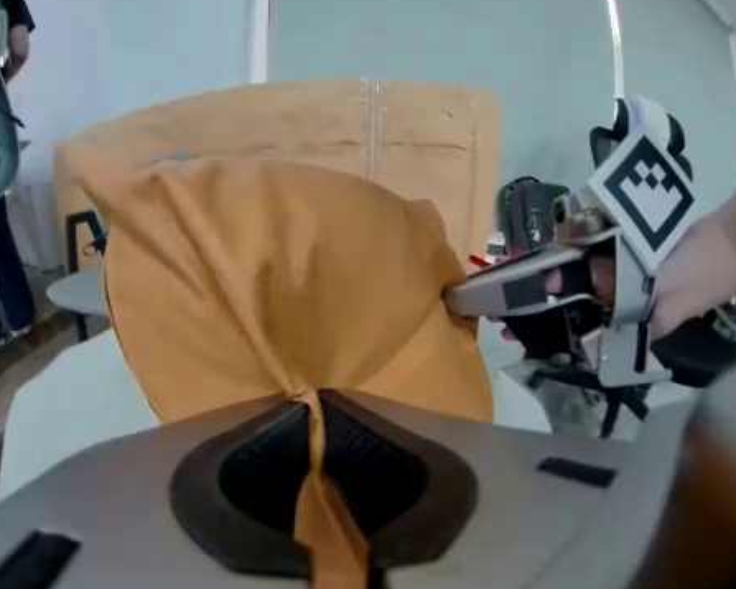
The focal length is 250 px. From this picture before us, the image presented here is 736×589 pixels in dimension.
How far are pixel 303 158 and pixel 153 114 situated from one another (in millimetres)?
637

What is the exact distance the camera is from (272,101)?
1.962 feet

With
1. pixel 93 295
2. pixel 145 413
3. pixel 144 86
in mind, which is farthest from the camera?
pixel 144 86

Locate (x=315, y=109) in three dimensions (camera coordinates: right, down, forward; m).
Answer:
(-0.138, -0.568, 0.624)

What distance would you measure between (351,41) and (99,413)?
123.8 centimetres

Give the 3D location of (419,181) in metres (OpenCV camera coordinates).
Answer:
(0.171, -0.349, 0.742)

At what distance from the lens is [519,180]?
97.1 centimetres

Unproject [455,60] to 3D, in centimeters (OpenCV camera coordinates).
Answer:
(39.3, -88.0, 72.3)

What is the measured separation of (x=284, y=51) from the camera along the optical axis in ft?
2.147

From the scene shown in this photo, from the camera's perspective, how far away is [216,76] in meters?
0.552

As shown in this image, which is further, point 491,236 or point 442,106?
point 491,236

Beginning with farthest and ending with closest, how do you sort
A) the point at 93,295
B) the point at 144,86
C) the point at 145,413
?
the point at 144,86 → the point at 93,295 → the point at 145,413

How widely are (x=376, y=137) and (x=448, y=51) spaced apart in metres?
0.544

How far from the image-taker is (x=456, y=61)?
72.6cm

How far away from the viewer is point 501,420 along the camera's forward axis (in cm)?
45.5

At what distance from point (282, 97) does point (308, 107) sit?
0.094 meters

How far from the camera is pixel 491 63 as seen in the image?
2.397 ft

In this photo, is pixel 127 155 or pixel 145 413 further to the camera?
pixel 127 155

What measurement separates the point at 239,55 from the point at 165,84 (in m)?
0.329

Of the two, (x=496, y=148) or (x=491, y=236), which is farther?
(x=491, y=236)

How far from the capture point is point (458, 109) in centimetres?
65.1

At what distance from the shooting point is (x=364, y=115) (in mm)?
645

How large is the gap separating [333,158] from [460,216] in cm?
44.9
